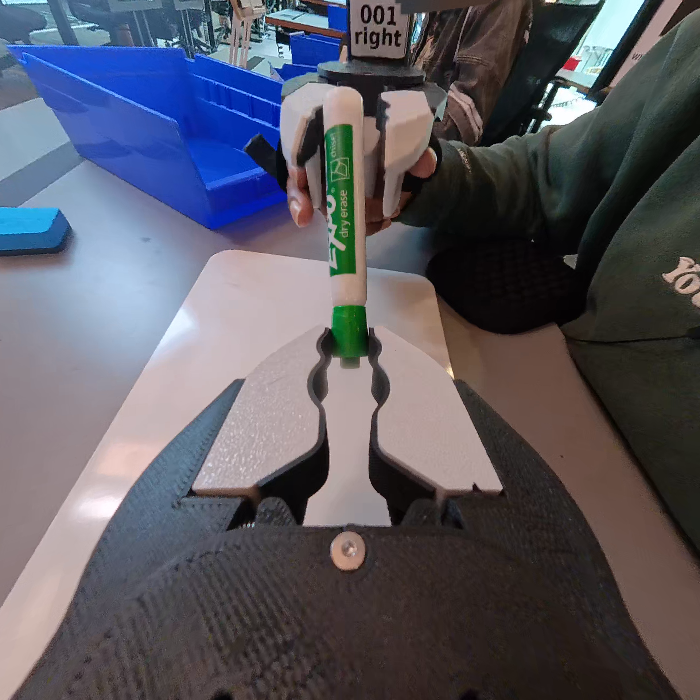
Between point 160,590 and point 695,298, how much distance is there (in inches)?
11.82

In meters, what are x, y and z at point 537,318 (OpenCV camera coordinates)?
(0.182, -0.031, 0.285)

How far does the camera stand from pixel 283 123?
147 mm

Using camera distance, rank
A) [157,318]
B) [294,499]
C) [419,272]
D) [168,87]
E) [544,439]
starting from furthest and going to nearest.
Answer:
1. [168,87]
2. [419,272]
3. [157,318]
4. [544,439]
5. [294,499]

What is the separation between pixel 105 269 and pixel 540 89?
1129mm

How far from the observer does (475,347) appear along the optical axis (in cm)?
26.6

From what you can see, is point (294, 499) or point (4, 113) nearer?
point (294, 499)

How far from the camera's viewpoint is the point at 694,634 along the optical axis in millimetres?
153

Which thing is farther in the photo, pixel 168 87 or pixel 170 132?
pixel 168 87

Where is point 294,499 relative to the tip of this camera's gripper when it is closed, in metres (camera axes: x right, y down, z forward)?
(-0.013, 0.045, -0.073)

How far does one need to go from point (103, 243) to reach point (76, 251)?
0.023 metres

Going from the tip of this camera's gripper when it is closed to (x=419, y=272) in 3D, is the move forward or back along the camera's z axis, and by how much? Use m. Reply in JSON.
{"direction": "forward", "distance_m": 0.186}

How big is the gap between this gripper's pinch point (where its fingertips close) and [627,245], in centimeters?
25.8

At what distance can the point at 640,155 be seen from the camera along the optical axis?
24.0cm

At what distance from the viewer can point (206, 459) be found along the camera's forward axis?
0.069 m

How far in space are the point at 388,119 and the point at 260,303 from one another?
0.566ft

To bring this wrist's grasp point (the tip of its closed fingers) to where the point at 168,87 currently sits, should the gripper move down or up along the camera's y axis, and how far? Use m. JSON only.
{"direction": "up", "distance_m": 0.384}

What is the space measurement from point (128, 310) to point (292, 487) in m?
0.247

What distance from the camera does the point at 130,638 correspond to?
41mm

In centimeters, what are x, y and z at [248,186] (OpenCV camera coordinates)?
(-11.0, -17.7, 31.8)

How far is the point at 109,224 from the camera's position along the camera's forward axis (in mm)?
309

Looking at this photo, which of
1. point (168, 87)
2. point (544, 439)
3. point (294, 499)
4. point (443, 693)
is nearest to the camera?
point (443, 693)

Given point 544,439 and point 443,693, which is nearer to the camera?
point 443,693

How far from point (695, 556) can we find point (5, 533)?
0.379 metres

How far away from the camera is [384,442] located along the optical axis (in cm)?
7.4

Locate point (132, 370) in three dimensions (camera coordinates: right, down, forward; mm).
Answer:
(-152, 14, 206)

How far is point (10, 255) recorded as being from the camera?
0.260 metres
